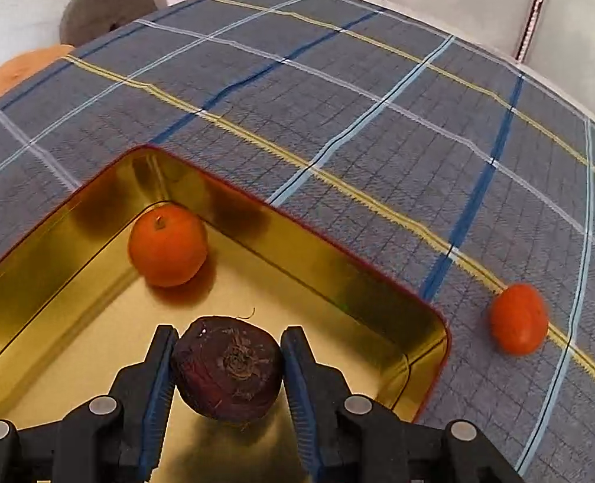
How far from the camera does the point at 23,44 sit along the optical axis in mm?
993

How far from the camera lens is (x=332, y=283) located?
0.545 ft

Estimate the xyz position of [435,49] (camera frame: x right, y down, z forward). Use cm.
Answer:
(17.1, -22.0, 36.4)

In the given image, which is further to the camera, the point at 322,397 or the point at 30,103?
the point at 30,103

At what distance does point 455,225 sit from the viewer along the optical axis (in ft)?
0.716

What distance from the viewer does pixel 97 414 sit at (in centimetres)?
6.3

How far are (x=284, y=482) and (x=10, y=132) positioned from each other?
1.168 ft

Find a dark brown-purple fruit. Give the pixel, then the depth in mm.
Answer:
(228, 368), 98 mm

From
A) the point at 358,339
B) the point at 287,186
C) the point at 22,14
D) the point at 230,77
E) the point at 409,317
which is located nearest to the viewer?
the point at 409,317

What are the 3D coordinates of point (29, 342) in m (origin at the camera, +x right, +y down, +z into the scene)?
(-0.143, 0.056, 0.153)

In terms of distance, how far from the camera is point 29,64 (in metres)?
0.638

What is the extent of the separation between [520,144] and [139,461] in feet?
1.138

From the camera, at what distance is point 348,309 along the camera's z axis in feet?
0.573

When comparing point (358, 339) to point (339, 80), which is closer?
point (358, 339)

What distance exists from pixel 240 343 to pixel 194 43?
345 millimetres

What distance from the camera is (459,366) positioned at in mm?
168

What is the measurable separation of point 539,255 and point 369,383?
0.154 meters

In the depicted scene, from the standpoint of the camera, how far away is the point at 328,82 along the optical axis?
29.7 cm
